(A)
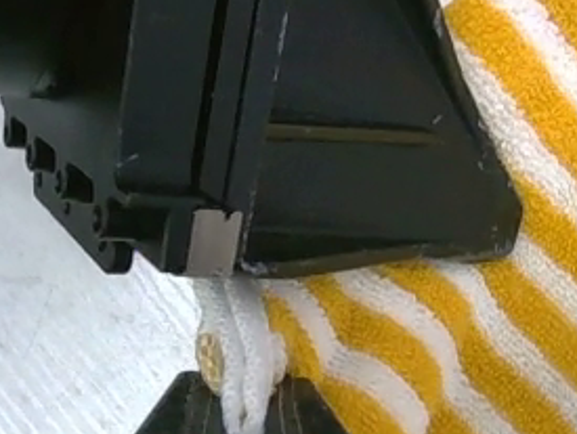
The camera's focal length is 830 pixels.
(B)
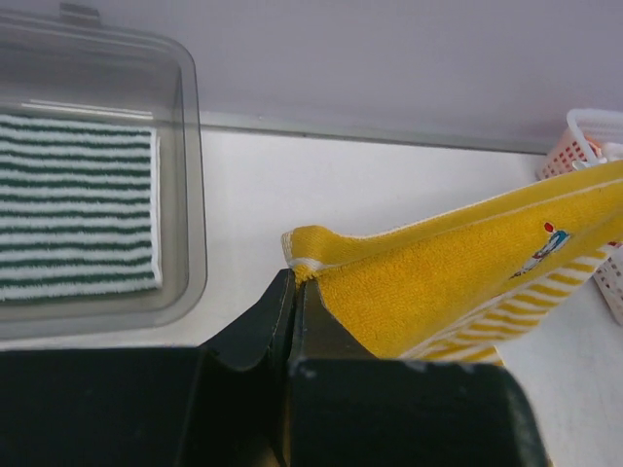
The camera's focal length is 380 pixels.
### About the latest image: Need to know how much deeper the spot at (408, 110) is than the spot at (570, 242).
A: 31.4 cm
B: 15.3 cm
A

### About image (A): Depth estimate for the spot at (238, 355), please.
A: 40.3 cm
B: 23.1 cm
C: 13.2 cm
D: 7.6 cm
C

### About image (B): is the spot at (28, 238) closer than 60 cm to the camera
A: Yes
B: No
A

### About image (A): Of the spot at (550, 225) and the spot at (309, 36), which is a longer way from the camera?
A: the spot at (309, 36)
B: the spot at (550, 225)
B

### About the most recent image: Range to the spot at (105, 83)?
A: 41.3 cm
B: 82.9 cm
A

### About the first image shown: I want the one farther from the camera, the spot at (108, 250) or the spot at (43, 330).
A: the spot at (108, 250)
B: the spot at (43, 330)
B

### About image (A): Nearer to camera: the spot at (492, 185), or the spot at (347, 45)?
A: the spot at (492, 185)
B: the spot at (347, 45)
B

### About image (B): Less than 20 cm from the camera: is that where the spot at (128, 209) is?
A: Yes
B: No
B

